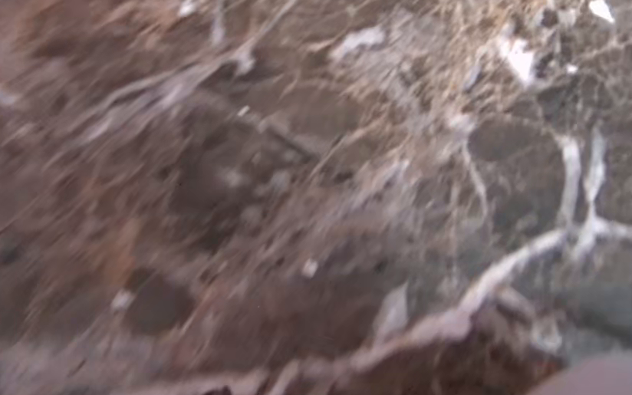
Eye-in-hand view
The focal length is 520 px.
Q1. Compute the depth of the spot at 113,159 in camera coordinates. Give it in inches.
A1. 5.3

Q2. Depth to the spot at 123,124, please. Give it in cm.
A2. 13.4

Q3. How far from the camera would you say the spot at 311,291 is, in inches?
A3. 5.5

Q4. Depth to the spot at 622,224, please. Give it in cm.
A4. 14.6

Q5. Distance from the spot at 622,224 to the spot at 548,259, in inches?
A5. 1.0

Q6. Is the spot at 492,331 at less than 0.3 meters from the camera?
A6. Yes

